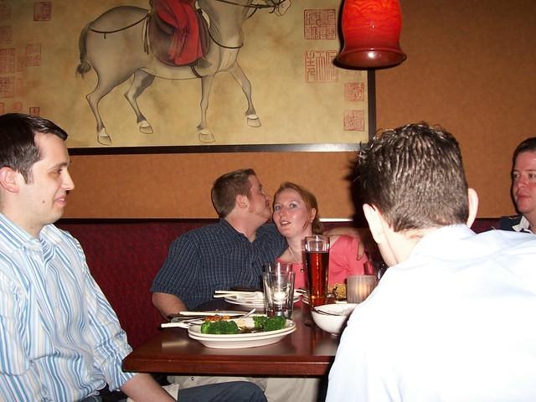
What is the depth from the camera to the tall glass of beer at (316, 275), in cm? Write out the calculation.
Edges: (317, 235), (315, 307)
Physical size parallel to the image plane ≈ 23.3 cm
Size in pixels = √((317 − 315)² + (307 − 235)²) = 72 px
Focal length ≈ 570 px
Distance = focal length × physical size / size in pixels = 570 × 23.3 / 72 = 184.5 cm
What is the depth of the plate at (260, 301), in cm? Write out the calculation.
Edges: (226, 302), (301, 298)
Physical size parallel to the image plane ≈ 24.2 cm
Size in pixels = √((301 − 226)² + (302 − 298)²) = 75 px
Distance = focal length × physical size / size in pixels = 570 × 24.2 / 75 = 183.9 cm
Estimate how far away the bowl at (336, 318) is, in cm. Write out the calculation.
Edges: (312, 309), (354, 309)
Physical size parallel to the image plane ≈ 11.2 cm
Size in pixels = 354 − 312 = 42 px
Distance = focal length × physical size / size in pixels = 570 × 11.2 / 42 = 152.0 cm
